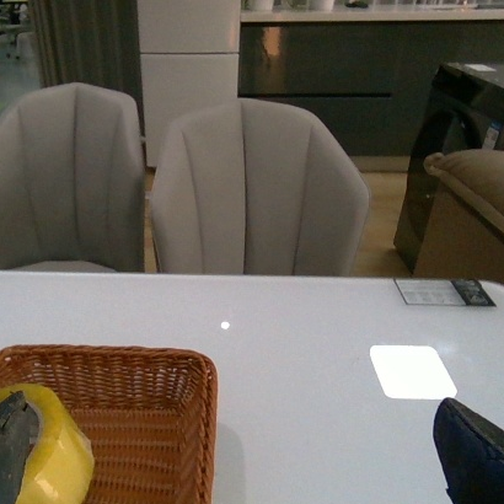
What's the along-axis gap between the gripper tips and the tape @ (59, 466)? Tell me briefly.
Roughly 16 centimeters ahead of the tips.

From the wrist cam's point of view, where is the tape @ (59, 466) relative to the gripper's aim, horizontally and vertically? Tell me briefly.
10 centimeters left and 20 centimeters down, then it's aligned.

